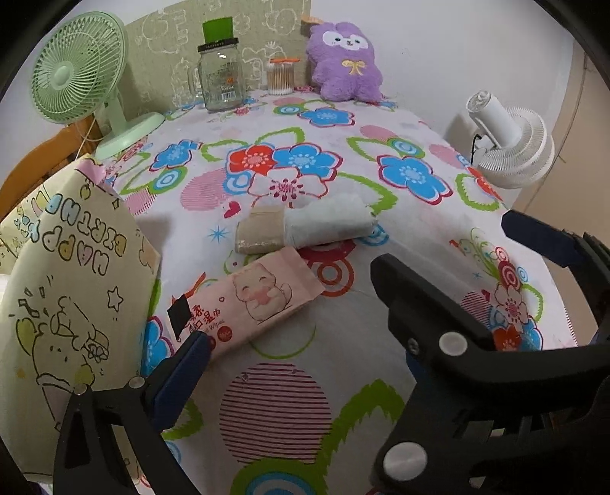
closer one (the flowered tablecloth at (381, 236), the point at (425, 177)) = flowered tablecloth at (381, 236)
closer one (the point at (254, 148), the point at (385, 213)) = point at (385, 213)
closer one (the point at (129, 190), the point at (362, 363)) = point at (362, 363)
closer one (the point at (308, 239), the point at (413, 134)) = point at (308, 239)
d(the flowered tablecloth at (381, 236), the point at (413, 134)) (centimeters) = 22
